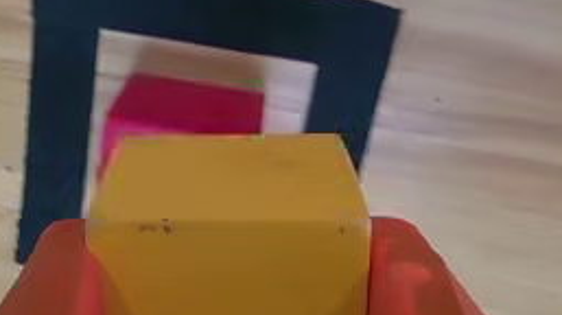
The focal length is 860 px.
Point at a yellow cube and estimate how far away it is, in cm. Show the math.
Location: (230, 239)
Endpoints: (106, 288), (366, 288)
Size in the image = 366 - 106 = 260 px
Actual size ≈ 3.9 cm
Distance from the camera = focal length * actual size / size in the image = 860 * 3.9 / 260 = 12.9 cm
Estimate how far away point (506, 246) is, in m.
0.262
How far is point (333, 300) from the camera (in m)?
0.128
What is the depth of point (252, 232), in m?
0.124
